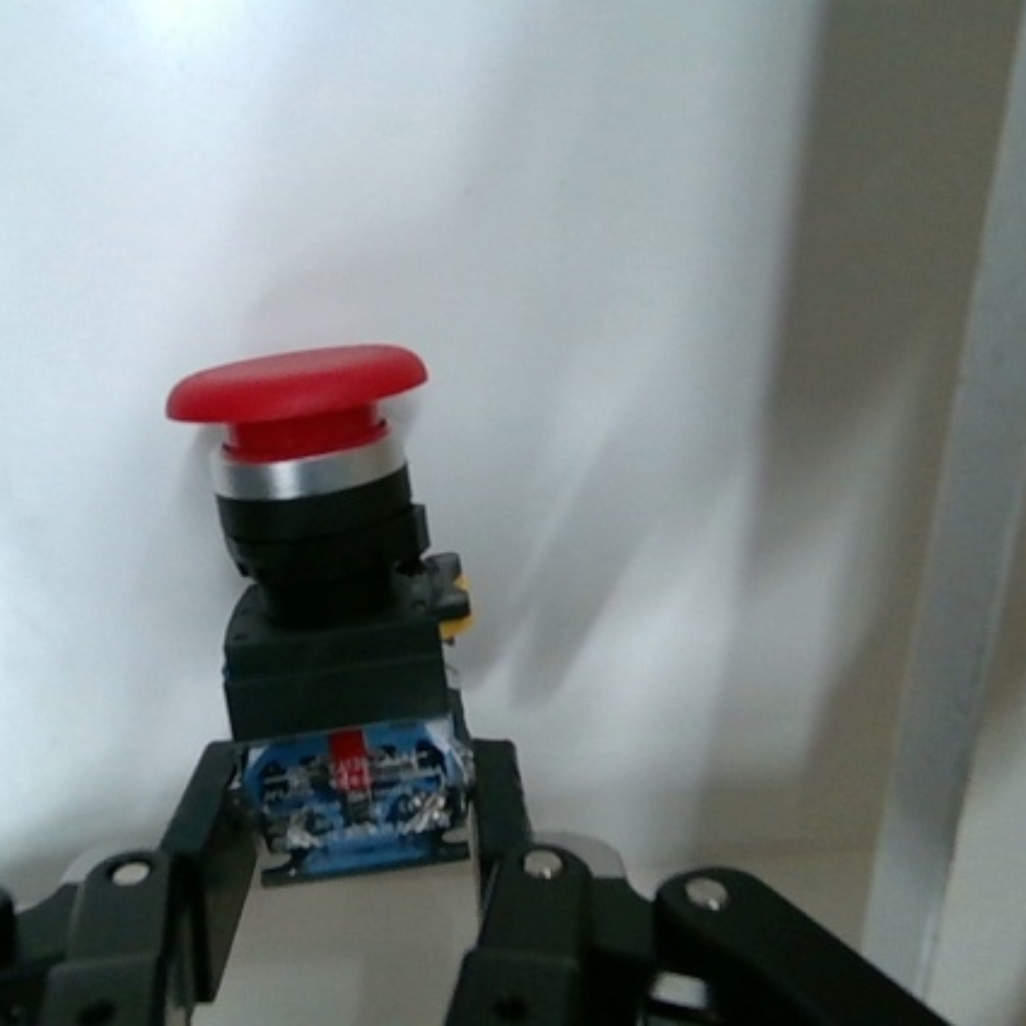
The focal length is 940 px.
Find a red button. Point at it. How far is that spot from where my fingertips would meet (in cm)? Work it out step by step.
Where the fingertips would meet: at (359, 790), depth ≈ 16.4 cm
Red button: at (300, 404), depth ≈ 13.3 cm
Ahead = object depth − fingertip depth = 13.3 − 16.4 = -3.1 cm
Right of the fingertips ≈ -0.6 cm
Down from the fingertips ≈ -6.6 cm
Distance = √(ahead² + right² + down²) = √((-3.1)² + (-0.6)² + (-6.6)²) = 7.3 cm
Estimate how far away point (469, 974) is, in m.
0.09
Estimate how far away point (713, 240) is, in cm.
16.7
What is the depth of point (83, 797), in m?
0.19
